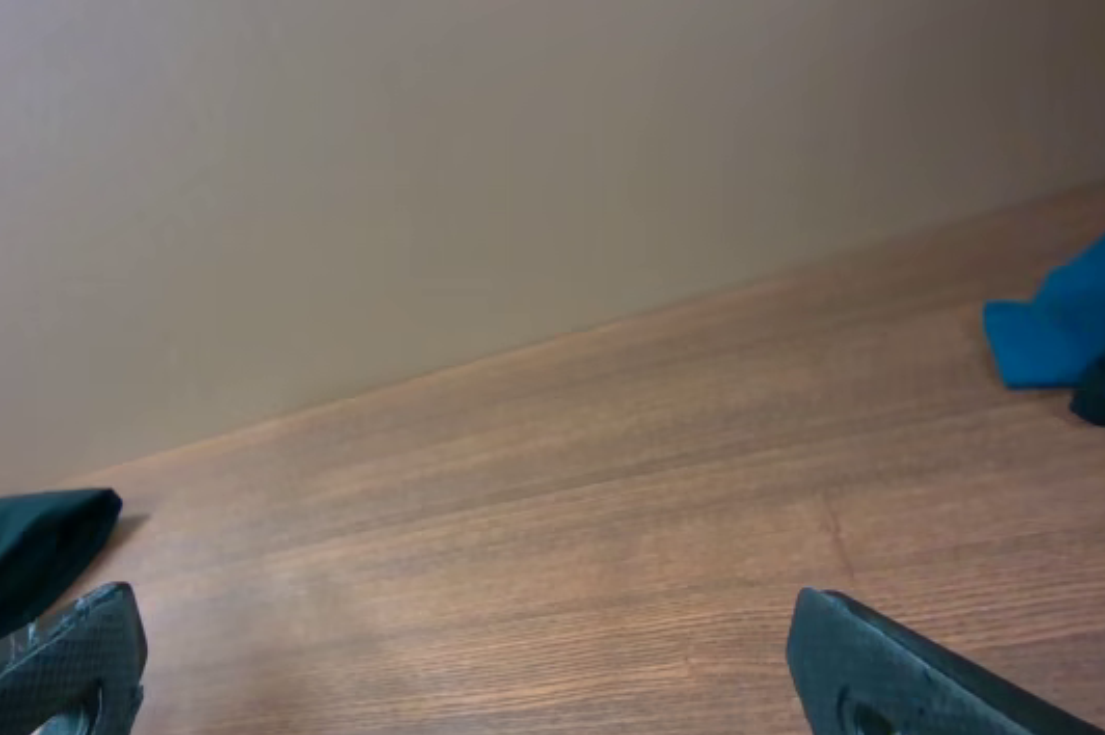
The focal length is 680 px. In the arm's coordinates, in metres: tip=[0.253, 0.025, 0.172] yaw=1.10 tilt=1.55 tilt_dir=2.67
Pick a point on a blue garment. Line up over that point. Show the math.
Blue garment: at (1049, 333)
Going straight down, the gripper lands: below the picture
Error right in the picture ≈ 0.272 m
Error up in the picture ≈ 0.275 m
Picture right, in the arm's axes = (cos(yaw), sin(yaw)) = (cos(1.10), sin(1.10)) = (0.454, 0.891)
Picture up, in the arm's axes = (-sin(yaw), cos(yaw)) = (-0.891, 0.454)
Move = error right · picture right + error up · picture up = 0.272 · (0.454, 0.891) + 0.275 · (-0.891, 0.454) = (-0.122, 0.367) m
New position = tip + move = (0.253, 0.025) + (-0.122, 0.367) = (0.131, 0.392) m
Length of the move = √((-0.122)² + 0.367²) = 0.387 m
Lined up already (within 0.02 m)? 0.387 ≥ 0.02, so no
